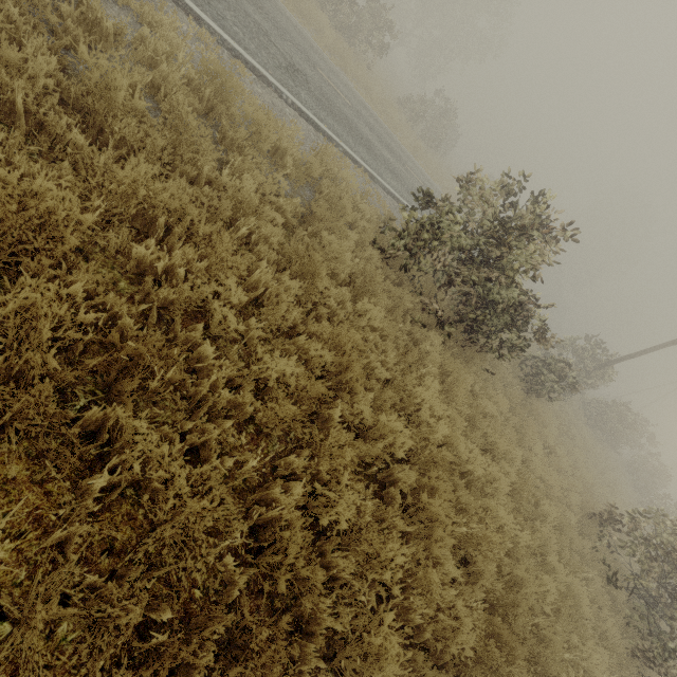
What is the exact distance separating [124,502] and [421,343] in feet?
19.3

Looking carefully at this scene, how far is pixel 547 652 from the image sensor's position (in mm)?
5215

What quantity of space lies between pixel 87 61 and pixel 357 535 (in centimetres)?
549

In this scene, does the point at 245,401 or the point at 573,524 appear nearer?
the point at 245,401

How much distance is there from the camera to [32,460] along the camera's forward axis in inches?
84.5

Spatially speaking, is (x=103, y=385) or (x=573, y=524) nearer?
(x=103, y=385)

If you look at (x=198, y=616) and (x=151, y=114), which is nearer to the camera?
(x=198, y=616)

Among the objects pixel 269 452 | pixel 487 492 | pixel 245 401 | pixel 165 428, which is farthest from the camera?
pixel 487 492

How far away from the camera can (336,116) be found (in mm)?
10211

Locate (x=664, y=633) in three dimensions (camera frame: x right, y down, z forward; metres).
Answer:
(8.50, 7.68, 8.82)

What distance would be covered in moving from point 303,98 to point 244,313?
7.35 m

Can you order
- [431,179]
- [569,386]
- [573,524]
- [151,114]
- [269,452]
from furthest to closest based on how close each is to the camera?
1. [431,179]
2. [569,386]
3. [573,524]
4. [151,114]
5. [269,452]

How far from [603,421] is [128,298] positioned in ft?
93.0

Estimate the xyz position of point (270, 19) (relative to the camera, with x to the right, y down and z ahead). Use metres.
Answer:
(-1.89, -8.83, 9.38)

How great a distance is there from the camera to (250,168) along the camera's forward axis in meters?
4.94

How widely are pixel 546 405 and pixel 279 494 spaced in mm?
14826

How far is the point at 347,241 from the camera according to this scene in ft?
21.1

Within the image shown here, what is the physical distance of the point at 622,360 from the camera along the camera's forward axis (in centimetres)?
1728

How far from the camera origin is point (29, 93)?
2.91m

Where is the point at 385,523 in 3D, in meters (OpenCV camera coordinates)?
(0.51, 1.99, 3.65)

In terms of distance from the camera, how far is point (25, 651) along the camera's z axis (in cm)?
179

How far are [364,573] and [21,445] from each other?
10.5 ft

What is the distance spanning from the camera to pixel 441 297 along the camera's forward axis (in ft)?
29.4
